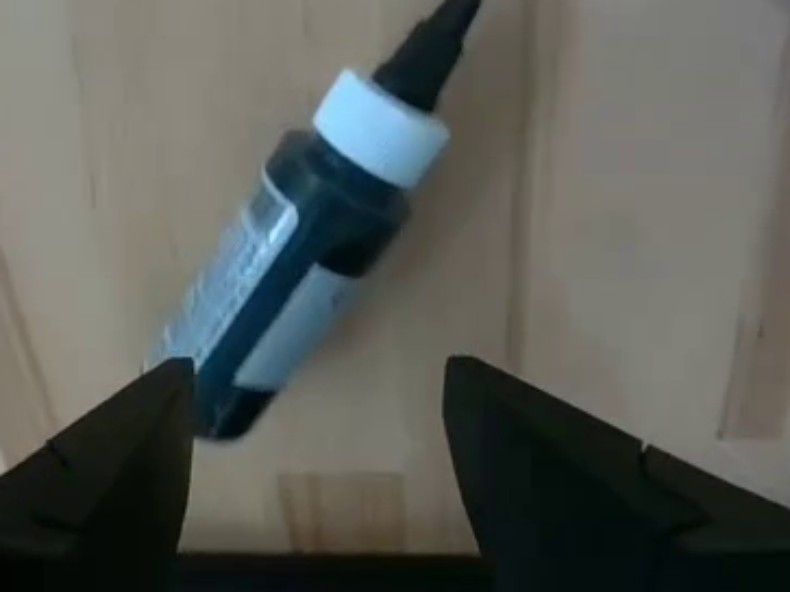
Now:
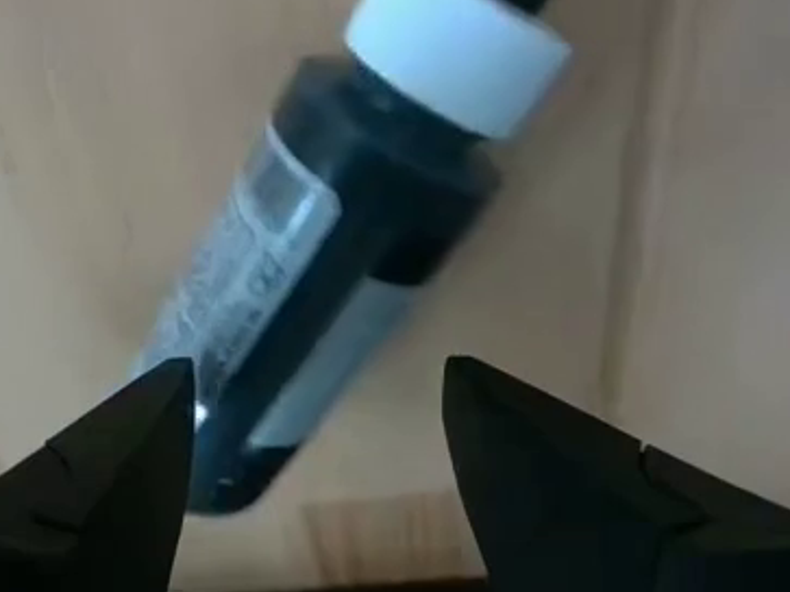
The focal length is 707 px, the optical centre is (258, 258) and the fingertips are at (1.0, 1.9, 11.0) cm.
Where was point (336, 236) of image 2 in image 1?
[296, 238]
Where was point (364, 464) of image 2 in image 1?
[327, 442]
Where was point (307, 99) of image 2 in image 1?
[288, 155]
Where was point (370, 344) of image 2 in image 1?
[324, 313]
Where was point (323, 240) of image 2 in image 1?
[288, 240]
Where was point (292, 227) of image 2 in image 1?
[273, 233]
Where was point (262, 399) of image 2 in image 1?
[244, 346]
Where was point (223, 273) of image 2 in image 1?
[226, 260]
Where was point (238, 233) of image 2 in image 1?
[238, 235]
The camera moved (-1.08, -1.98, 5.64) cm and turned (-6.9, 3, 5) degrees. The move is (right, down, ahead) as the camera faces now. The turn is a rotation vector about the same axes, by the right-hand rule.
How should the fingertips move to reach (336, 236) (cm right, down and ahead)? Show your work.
Same point in image 1: (296, 238)
Lens distortion: small
With the camera's turn undone = (296, 238) rotated by (6.9, -3, -5) degrees = (254, 151)
Parallax in y = 151 - 236 = -85 px
Pixels from centre = 151 - 258 = -107 px
Depth = (focal length × move down - pixels from centre × move ahead) / parallax = (707 × (-1.98) - (-107) × 5.64) / (-85) = (-1399.86 - (-603.48)) / (-85) = -796.38 / (-85) = 9.4 cm
Right of the camera = (x - centre x) × depth / focal length = (336 - 258) × 9.4 / 707 = 1.0 cm
Down from the camera = (y - centre y) × depth / focal length = (236 - 258) × 9.4 / 707 = -0.3 cm
Offset = (right, down, depth) - fingertips = (1.0, -0.3, 9.4) - (1.0, 1.9, 11.0) = (0.0, -2.2, -1.6) cm
Between the fingers? no
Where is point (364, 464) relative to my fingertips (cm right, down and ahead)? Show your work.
Same point in image 1: (327, 442)
Lens distortion: small
With the camera's turn undone = (327, 442) rotated by (6.9, -3, -5) degrees = (300, 348)
Parallax in y = 348 - 464 = -116 px
Pixels from centre = 348 - 258 = 90 px
Depth = (focal length × move down - pixels from centre × move ahead) / parallax = (707 × (-1.98) - 90 × 5.64) / (-116) = (-1399.86 - 507.6) / (-116) = -1907.46 / (-116) = 16.4 cm
Right of the camera = (x - centre x) × depth / focal length = (364 - 258) × 16.4 / 707 = 2.5 cm
Down from the camera = (y - centre y) × depth / focal length = (464 - 258) × 16.4 / 707 = 4.8 cm
Offset = (right, down, depth) - fingertips = (2.5, 4.8, 16.4) - (1.0, 1.9, 11.0) = (1.5, 2.9, 5.4) cm
Between the fingers? no
